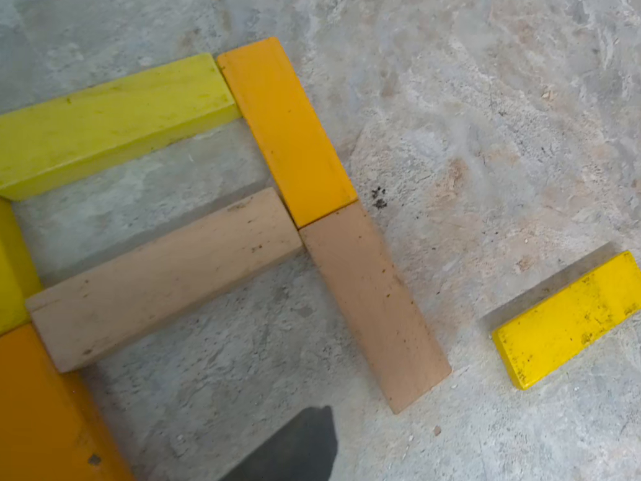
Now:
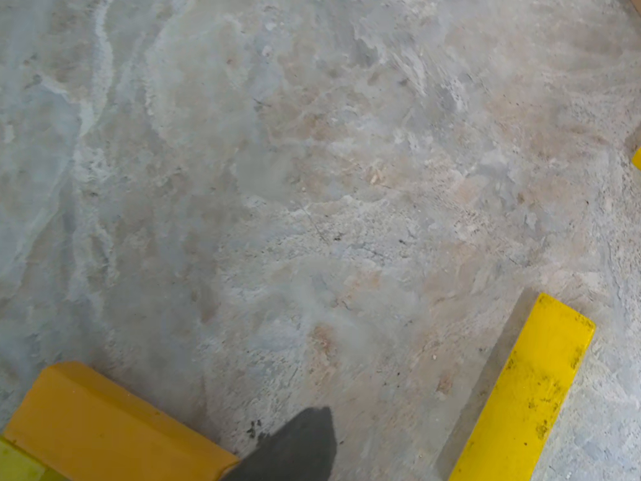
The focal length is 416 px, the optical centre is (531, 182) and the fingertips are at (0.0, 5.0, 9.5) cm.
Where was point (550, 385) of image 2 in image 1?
[605, 313]
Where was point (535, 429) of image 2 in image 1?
[582, 335]
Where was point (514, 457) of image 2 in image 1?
[559, 342]
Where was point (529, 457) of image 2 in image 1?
[568, 350]
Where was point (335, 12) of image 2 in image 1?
out of view
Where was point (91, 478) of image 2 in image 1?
[263, 134]
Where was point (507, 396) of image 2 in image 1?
[574, 298]
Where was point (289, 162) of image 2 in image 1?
[494, 40]
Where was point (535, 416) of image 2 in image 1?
[586, 326]
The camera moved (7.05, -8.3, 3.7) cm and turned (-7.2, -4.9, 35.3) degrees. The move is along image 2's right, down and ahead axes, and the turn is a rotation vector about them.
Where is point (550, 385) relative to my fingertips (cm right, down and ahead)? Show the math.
Same point in image 1: (605, 313)
Lens distortion: small
Corrected for the turn = (605, 313) rotated by (7.2, 4.9, -35.3) degrees = (685, 186)
Parallax in y = 186 - 385 = -199 px
Pixels from centre = 186 - 182 = 4 px
Depth = (focal length * move down - pixels from centre * move ahead) / parallax = (416 * (-8.3) - 4 * 3.7) / (-199) = (-3452.8 - 14.8) / (-199) = -3467.6 / (-199) = 17.4 cm
Right of the camera: about 0.8 cm
Down from the camera: about 7.9 cm
Offset = (right, down, depth) - fingertips = (0.8, 7.9, 17.4) - (0.0, 5.0, 9.5) = (0.8, 2.9, 7.9) cm
If I closed now, would that point be between the fingertips? no
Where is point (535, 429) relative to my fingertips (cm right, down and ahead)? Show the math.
Same point in image 1: (582, 335)
Lens distortion: small
Corrected for the turn = (582, 335) rotated by (7.2, 4.9, -35.3) degrees = (678, 217)
Parallax in y = 217 - 429 = -212 px
Pixels from centre = 217 - 182 = 35 px
Depth = (focal length * move down - pixels from centre * move ahead) / parallax = (416 * (-8.3) - 35 * 3.7) / (-212) = (-3452.8 - 129.5) / (-212) = -3582.3 / (-212) = 16.9 cm
Right of the camera: about 0.2 cm
Down from the camera: about 9.4 cm
Offset = (right, down, depth) - fingertips = (0.2, 9.4, 16.9) - (0.0, 5.0, 9.5) = (0.2, 4.4, 7.4) cm
If I closed now, would that point be between the fingertips? no
